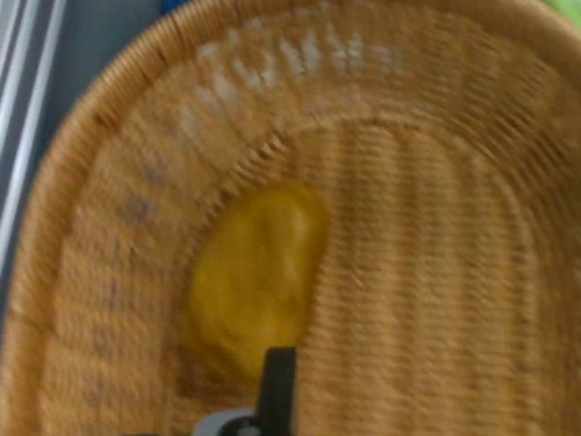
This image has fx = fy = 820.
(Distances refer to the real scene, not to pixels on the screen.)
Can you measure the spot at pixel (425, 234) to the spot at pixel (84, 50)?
9.4 in.
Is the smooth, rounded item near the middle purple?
No, it's a yellowish-brown colour.
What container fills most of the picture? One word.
Basket
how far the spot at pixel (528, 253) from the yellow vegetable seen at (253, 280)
5.1 in.
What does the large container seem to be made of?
Woven wicker
